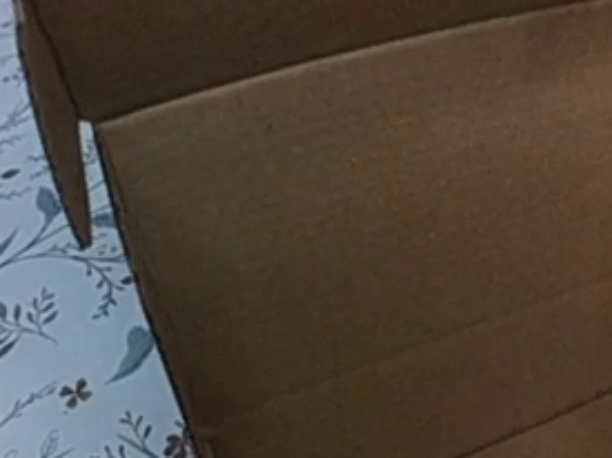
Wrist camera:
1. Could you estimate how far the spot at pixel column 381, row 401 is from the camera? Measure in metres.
around 0.211m
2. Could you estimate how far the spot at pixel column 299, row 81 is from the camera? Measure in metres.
around 0.164m
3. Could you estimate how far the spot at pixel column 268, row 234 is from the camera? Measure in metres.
around 0.178m
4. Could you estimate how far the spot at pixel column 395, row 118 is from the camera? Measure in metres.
around 0.175m
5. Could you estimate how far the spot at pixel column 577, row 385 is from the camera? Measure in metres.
around 0.236m
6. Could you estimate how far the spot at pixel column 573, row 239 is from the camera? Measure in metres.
around 0.207m
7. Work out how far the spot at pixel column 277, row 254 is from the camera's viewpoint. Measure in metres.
around 0.181m
